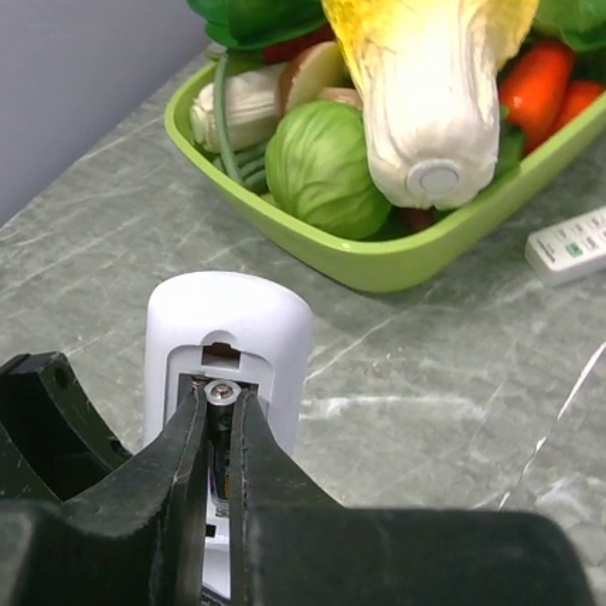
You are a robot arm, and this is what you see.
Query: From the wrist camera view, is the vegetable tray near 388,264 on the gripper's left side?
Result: no
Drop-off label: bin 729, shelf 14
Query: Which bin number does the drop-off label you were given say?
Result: Bin 729
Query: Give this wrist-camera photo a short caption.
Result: Gripper at an open white remote
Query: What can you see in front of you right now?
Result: Your dark gripper is at a white remote-like device with its back compartment open, with a green basket of vegetables behind it and another white device with buttons off to the right.
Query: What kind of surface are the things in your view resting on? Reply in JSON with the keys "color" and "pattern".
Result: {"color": "gray", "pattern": "marble-like veins"}
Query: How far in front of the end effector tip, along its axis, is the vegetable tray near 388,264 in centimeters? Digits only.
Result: 17.0
